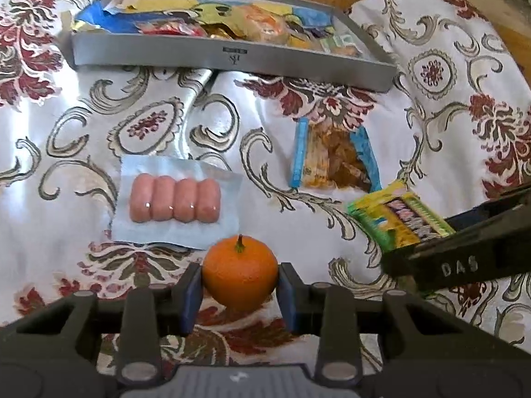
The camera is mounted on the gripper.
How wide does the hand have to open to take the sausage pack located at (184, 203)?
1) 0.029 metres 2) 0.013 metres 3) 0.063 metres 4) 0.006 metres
3) 0.063 metres
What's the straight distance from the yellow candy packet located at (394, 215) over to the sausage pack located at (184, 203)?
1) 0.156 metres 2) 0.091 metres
1) 0.156 metres
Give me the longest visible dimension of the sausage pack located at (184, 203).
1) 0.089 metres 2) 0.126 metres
1) 0.089 metres
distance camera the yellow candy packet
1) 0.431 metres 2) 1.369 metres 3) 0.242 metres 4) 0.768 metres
3) 0.242 metres
